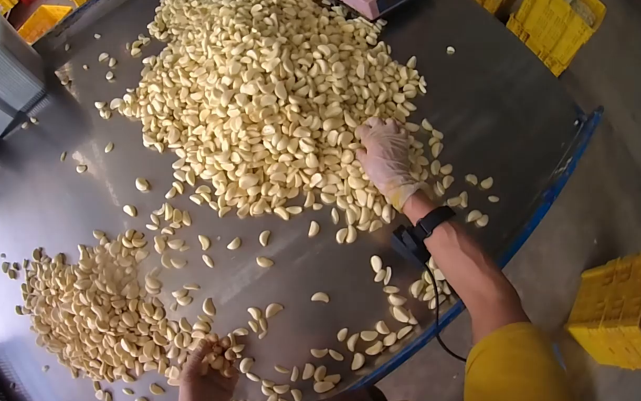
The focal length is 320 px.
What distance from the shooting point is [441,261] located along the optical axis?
1.387 ft

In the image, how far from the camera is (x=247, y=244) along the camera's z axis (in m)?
0.548

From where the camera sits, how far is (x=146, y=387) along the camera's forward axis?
1.483 ft

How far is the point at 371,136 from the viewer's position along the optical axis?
0.512m

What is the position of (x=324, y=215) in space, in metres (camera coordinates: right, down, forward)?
(0.007, 0.027, 0.567)

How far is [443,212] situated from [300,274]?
0.252 metres

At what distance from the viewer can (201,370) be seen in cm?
38.8

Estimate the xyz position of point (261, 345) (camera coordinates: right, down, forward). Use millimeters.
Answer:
(-92, 242, 495)

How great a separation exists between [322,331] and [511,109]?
2.311 ft

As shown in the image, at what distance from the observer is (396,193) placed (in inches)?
18.39

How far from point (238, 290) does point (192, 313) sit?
9.0cm

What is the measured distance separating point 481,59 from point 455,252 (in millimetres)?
573

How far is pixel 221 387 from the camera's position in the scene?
401 millimetres

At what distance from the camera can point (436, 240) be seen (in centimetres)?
42.9

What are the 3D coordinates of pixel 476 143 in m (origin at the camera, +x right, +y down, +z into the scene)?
(0.354, -0.121, 0.656)

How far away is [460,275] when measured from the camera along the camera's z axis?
391mm
